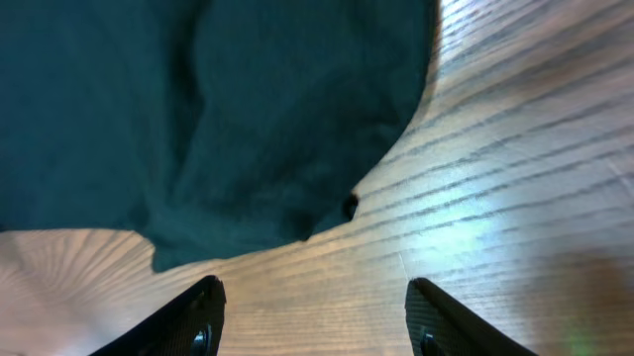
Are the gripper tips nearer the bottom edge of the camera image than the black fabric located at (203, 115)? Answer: yes
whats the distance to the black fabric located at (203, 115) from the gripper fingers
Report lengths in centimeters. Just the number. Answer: 11.5
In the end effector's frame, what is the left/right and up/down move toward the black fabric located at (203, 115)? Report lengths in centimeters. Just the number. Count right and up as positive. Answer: [-5.8, 3.1]
